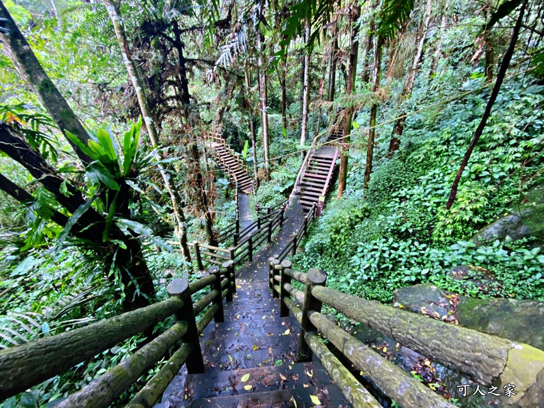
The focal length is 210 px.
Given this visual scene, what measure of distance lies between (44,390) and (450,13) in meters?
9.60

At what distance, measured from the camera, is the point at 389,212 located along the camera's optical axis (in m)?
5.50

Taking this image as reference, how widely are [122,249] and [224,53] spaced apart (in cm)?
243

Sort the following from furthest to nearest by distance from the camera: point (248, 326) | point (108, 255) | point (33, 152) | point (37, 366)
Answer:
point (248, 326)
point (108, 255)
point (33, 152)
point (37, 366)

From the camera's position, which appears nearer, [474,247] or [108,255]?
[108,255]

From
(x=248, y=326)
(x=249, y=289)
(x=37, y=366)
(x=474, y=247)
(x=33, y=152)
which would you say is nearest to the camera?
(x=37, y=366)

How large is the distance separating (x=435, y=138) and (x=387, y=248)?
12.0 ft

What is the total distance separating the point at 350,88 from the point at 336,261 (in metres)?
4.77

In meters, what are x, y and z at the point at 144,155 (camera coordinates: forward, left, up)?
(2.53, 1.53, 0.58)

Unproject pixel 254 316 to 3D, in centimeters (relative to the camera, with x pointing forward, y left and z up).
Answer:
(362, 30, -194)

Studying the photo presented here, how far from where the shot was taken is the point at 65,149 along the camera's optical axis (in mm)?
6664

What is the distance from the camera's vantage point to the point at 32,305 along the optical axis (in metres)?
2.42

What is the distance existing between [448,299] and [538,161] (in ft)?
10.9

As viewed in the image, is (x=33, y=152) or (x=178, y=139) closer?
(x=33, y=152)

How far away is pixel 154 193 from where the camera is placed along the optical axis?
18.9 ft

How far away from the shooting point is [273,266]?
4.19 m

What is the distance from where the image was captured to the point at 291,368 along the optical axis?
84.4 inches

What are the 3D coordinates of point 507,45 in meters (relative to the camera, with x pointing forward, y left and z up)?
(3.83, -4.27, 2.87)

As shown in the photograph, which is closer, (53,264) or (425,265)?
(53,264)

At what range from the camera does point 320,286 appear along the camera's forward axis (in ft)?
6.23

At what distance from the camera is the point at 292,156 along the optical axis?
12711 mm

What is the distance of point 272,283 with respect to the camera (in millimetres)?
4340

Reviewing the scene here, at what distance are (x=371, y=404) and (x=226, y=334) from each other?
2.30 metres
